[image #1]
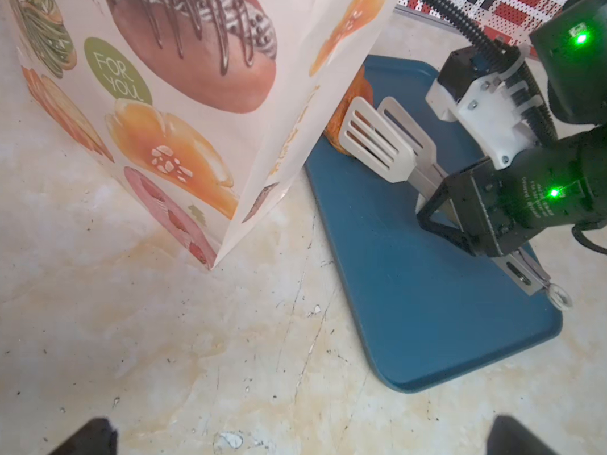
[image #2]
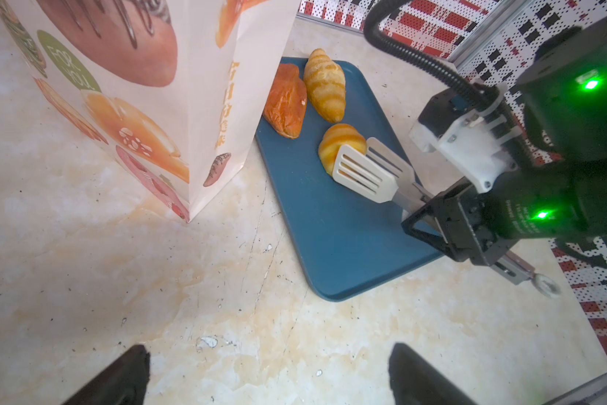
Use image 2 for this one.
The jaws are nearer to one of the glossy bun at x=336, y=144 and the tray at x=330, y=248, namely the tray.
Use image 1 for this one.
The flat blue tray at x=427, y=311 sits 32cm from the gripper's fingertips.
